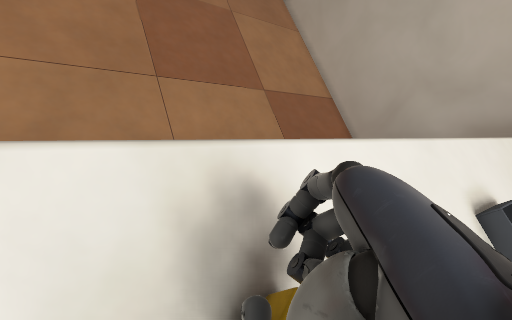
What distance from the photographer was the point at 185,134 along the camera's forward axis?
121.7 centimetres

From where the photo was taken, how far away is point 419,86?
159.4 cm

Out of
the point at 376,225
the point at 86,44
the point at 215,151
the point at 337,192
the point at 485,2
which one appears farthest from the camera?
the point at 485,2

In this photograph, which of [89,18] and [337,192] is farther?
[89,18]

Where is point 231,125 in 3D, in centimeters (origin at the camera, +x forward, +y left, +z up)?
(138.4, 11.2, 15.8)

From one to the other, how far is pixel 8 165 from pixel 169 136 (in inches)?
40.84

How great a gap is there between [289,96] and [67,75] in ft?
3.631

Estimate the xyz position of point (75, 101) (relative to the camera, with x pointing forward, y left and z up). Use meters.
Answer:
(1.029, 0.615, 0.199)

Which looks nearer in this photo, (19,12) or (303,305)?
(303,305)

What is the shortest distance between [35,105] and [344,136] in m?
1.554

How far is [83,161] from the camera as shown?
17.9 cm

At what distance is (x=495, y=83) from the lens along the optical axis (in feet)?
4.410

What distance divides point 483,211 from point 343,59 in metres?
1.663

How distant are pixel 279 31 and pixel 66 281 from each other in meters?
2.153

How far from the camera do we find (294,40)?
2127mm

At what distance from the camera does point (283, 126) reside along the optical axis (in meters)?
1.591

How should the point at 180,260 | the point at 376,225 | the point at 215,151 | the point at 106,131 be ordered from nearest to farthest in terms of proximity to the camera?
the point at 376,225 → the point at 180,260 → the point at 215,151 → the point at 106,131

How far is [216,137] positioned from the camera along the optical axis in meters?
1.299

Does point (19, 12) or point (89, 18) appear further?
point (89, 18)

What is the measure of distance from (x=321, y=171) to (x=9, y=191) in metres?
0.240

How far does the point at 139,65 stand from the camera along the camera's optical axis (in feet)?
4.122

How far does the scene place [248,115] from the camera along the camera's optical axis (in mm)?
1481

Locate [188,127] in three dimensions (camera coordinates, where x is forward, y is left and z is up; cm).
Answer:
(124.2, 27.8, 13.4)
